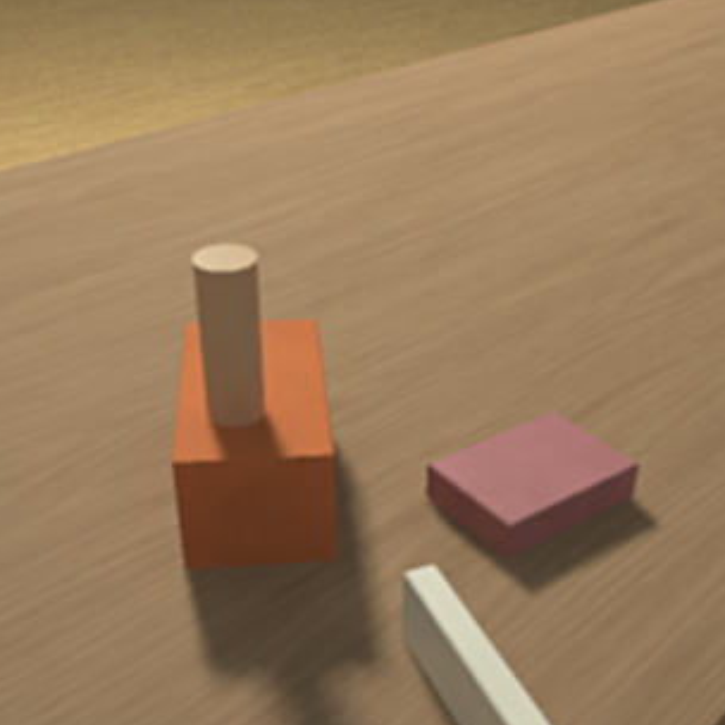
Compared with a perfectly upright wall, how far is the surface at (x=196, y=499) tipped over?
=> 0°.
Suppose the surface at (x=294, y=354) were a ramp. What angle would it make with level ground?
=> 0°.
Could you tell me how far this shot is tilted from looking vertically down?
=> 60°.
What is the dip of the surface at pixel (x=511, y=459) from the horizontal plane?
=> 0°.
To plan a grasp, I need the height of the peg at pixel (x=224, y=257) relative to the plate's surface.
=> 5.5 cm.
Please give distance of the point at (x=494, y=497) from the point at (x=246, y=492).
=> 8.6 cm.
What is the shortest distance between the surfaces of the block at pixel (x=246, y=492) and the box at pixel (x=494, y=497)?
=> 3.6 cm.
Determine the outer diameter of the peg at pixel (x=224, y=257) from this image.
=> 2.0 cm.
